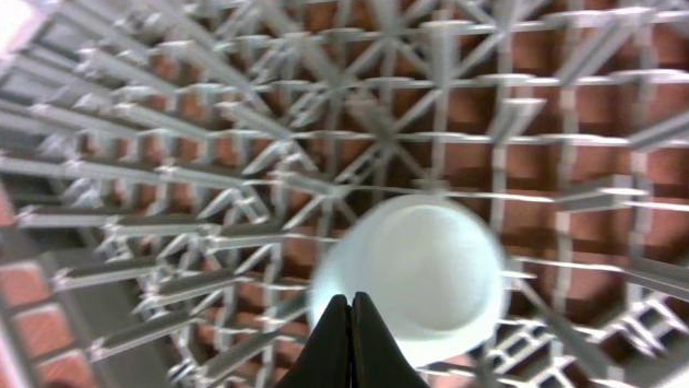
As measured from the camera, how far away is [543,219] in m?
0.23

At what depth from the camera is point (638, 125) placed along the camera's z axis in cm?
21.4

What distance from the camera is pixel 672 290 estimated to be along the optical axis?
0.16m

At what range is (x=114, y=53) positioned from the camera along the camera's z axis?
1.054 feet

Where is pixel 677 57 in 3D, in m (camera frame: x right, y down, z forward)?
(0.199, -0.082, 0.212)

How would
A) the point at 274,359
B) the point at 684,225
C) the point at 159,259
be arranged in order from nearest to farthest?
the point at 684,225
the point at 274,359
the point at 159,259

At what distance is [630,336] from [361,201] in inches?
7.01

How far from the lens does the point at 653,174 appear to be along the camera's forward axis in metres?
0.21

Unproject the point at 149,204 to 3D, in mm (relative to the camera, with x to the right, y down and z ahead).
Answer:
(-171, 10, 307)

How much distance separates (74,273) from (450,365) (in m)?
0.25

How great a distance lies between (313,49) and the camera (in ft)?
0.69

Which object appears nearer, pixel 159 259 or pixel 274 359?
pixel 274 359

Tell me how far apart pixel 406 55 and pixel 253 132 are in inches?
5.03

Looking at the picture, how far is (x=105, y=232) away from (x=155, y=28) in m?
0.19

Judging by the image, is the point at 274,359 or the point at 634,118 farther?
the point at 274,359

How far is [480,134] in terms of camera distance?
240 mm

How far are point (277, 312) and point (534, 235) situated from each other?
0.549ft

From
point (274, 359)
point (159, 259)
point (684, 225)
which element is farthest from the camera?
point (159, 259)

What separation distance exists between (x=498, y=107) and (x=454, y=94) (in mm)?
30

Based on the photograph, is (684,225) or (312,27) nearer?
(684,225)

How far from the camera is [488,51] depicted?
0.785ft

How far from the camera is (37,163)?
10.67 inches

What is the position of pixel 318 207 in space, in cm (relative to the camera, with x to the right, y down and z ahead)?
(-1.9, 1.0, 26.3)
